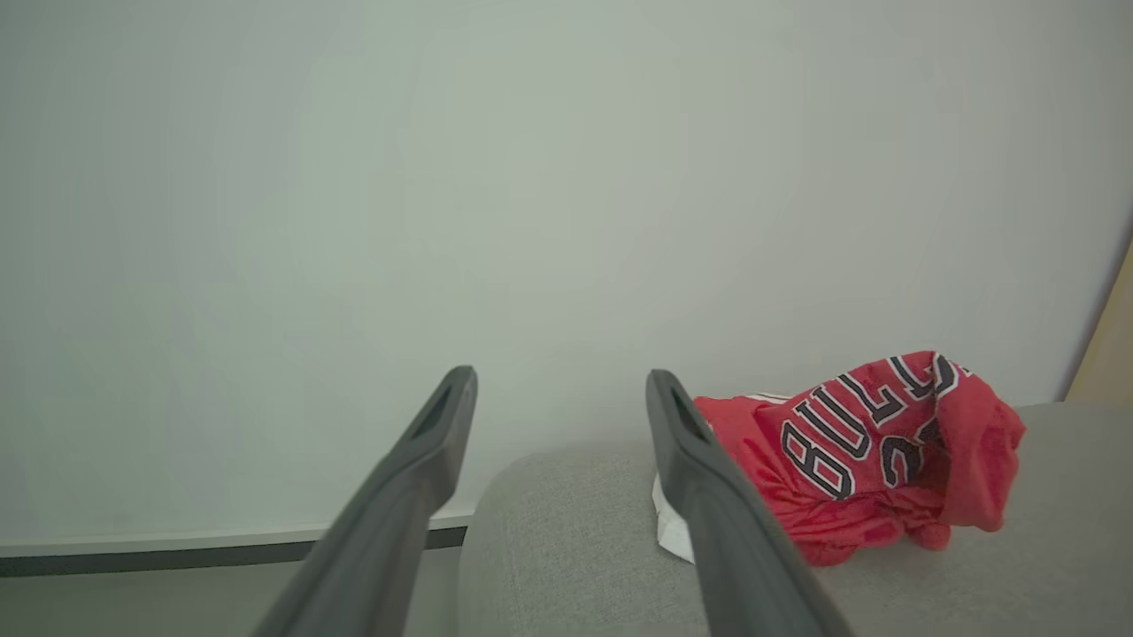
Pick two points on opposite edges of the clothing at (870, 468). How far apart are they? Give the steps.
Physical size ≈ 12.3 cm
Edge pixels: (850, 371), (886, 544)
Size in the image = √((886 - 850)² + (544 - 371)²) = 177 px
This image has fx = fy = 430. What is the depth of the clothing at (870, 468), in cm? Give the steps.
Distance = focal length · physical size / size in the image = 430 · 12.3 / 177 = 29.9 cm
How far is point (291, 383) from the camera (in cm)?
62.1
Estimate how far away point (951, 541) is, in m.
0.319
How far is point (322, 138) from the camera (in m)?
0.528
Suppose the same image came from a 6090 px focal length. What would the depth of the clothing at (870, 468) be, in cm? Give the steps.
Distance = focal length · physical size / size in the image = 6090 · 12.3 / 177 = 423.2 cm
